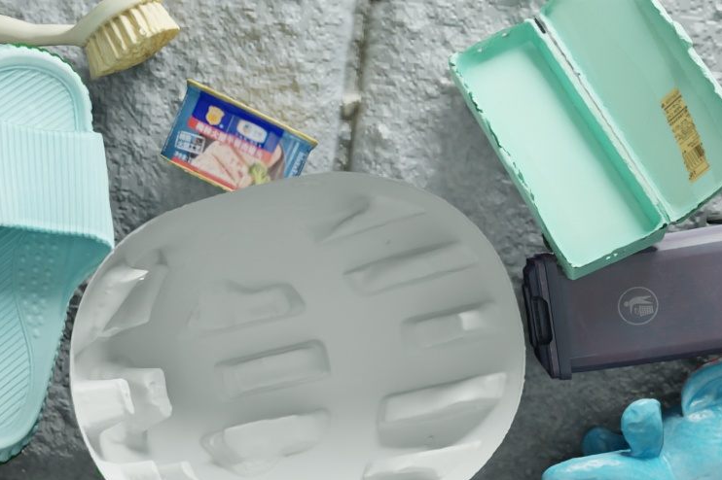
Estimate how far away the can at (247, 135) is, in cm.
63.1
